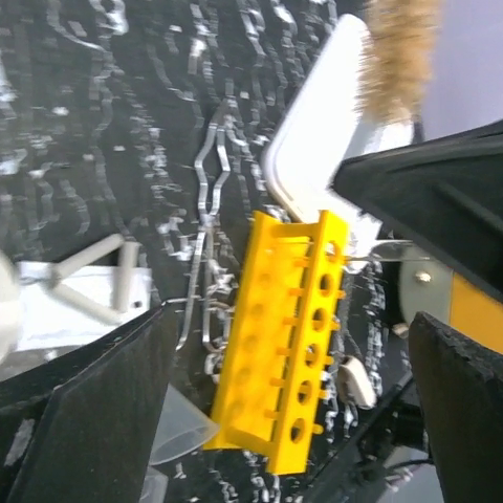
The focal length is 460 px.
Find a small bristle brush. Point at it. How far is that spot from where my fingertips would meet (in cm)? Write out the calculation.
Where the fingertips would meet: pixel (288, 310), depth ~ 14.9 cm
Small bristle brush: pixel (394, 81), depth ~ 15.1 cm
Ahead = object depth - fingertip depth = 15.1 - 14.9 = 0.2 cm
Right of the fingertips ~ 3.5 cm
Down from the fingertips ~ -7.6 cm
Total distance = sqrt(ahead**2 + right**2 + down**2) = sqrt(0.2**2 + 3.5**2 + (-7.6)**2) = 8.4 cm
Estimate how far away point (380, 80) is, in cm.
15.3
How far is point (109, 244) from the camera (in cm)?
34.4
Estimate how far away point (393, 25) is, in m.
0.146
